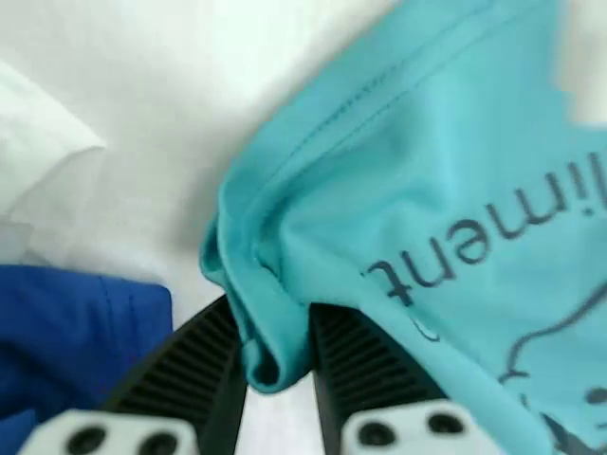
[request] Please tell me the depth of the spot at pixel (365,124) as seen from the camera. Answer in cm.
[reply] about 11.2 cm
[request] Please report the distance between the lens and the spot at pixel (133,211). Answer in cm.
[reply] about 12.9 cm
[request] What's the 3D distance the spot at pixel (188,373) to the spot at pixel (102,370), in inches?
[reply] about 1.9 in
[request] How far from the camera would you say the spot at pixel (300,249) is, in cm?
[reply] about 11.8 cm
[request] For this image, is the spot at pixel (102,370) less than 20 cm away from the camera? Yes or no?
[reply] yes
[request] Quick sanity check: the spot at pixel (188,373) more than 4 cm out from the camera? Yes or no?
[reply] yes
